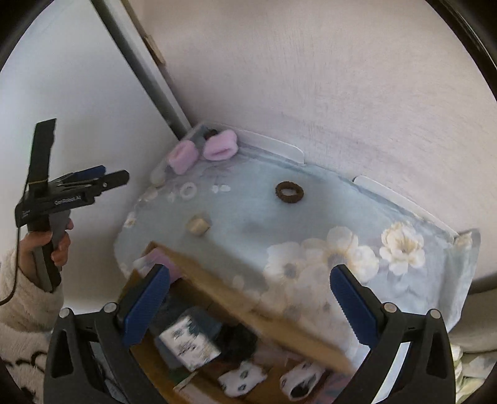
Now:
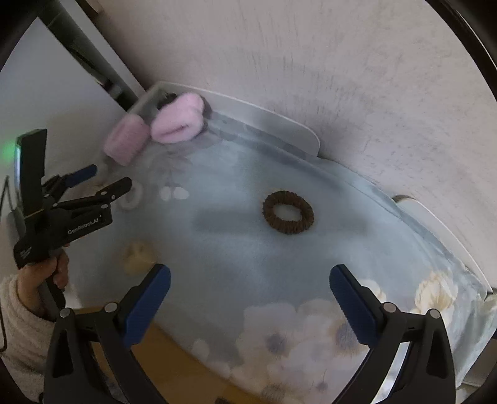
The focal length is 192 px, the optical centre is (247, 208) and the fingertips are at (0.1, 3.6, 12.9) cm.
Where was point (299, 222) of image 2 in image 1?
[295, 195]
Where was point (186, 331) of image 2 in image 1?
[228, 270]
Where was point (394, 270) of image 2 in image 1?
[360, 221]
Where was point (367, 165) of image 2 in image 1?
[331, 163]
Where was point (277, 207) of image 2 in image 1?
[283, 190]
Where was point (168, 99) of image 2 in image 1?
[211, 133]
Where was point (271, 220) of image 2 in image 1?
[280, 196]
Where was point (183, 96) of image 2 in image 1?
[225, 131]
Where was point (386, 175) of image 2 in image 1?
[342, 166]
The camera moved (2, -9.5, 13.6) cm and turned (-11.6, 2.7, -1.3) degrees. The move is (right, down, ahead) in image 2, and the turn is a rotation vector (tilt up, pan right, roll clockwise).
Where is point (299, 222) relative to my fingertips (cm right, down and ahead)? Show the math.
Match in image 1: (295, 195)
Lens distortion: small
With the camera's turn undone = (295, 195) rotated by (11.6, -2.7, 1.3) degrees = (288, 156)
Shift in y = 156 - 222 = -66 px
Pixels from centre = 156 - 208 = -52 px
Depth = (focal length * move down - pixels from centre * move ahead) / shift = (192 * (-9.5) - (-52) * 13.6) / (-66) = (-1824 - (-707.2)) / (-66) = -1116.8 / (-66) = 16.9 cm
Right of the camera ~ 4.7 cm
Down from the camera ~ 1.2 cm
From the fingertips = (right, down, depth) - fingertips = (4.7, 1.2, 16.9) - (0.1, 3.6, 12.9) = (4.6, -2.4, 4.0) cm
Is that point where the fingertips would close? no
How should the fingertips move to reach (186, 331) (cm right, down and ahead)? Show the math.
Match in image 1: (228, 270)
Lens distortion: too large to triangulate
Depth by eye ~ 17.1 cm
Right of the camera ~ -6.7 cm
Down from the camera ~ 13.5 cm
From the fingertips = (right, down, depth) - fingertips = (-6.7, 13.5, 17.1) - (0.1, 3.6, 12.9) = (-6.8, 9.9, 4.2) cm
Is that point where the fingertips would close? no
